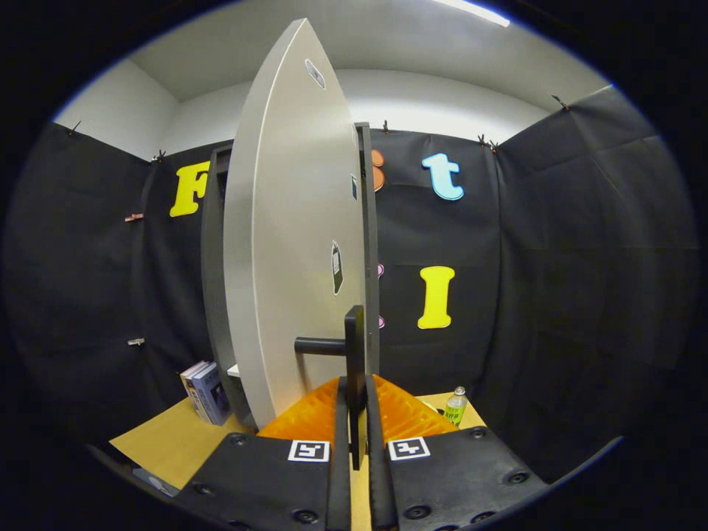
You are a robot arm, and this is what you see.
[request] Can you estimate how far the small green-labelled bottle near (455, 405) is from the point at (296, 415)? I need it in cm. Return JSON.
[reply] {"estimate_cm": 57.2}
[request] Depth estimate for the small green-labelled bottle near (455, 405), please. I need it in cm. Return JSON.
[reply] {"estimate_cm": 46.8}
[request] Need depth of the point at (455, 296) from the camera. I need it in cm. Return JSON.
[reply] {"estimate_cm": 88.5}
